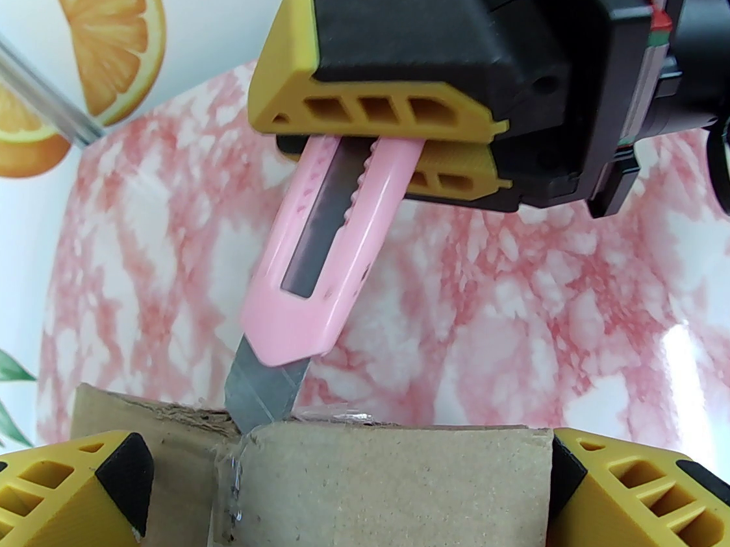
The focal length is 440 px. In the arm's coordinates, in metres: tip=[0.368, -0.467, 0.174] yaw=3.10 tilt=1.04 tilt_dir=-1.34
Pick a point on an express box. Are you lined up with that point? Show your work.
Express box: at (388, 498)
Going straight down, the gripper lands at: (314, 449)
Offset right in the picture: about 0.021 m
Offset up in the picture: about -0.010 m
Picture right, in the arm's axes = (cos(yaw), sin(yaw)) = (cos(3.10), sin(3.10)) = (-0.999, 0.042)
Picture up, in the arm's axes = (-sin(yaw), cos(yaw)) = (-0.042, -0.999)
Move = offset right * picture right + offset up * picture up = 0.021 * (-0.999, 0.042) + (-0.010) * (-0.042, -0.999) = (-0.021, 0.011) m
Goal = tip + move = (0.368, -0.467) + (-0.021, 0.011) = (0.347, -0.456) m
Length of the move = sqrt((-0.021)^2 + 0.011^2) = 0.024 m
Lined up (within 0.02 m)? 0.024 >= 0.02, so no
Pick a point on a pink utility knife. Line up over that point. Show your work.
Pink utility knife: at (322, 238)
Going straight down, the gripper lands at: (314, 449)
Offset right in the picture: about 0.009 m
Offset up in the picture: about 0.046 m
Picture right, in the arm's axes = (cos(yaw), sin(yaw)) = (cos(3.10), sin(3.10)) = (-0.999, 0.042)
Picture up, in the arm's axes = (-sin(yaw), cos(yaw)) = (-0.042, -0.999)
Move = offset right * picture right + offset up * picture up = 0.009 * (-0.999, 0.042) + 0.046 * (-0.042, -0.999) = (-0.011, -0.046) m
Goal = tip + move = (0.368, -0.467) + (-0.011, -0.046) = (0.357, -0.513) m
Length of the move = sqrt((-0.011)^2 + (-0.046)^2) = 0.047 m
Lined up already (within 0.02 m)? 0.047 >= 0.02, so no
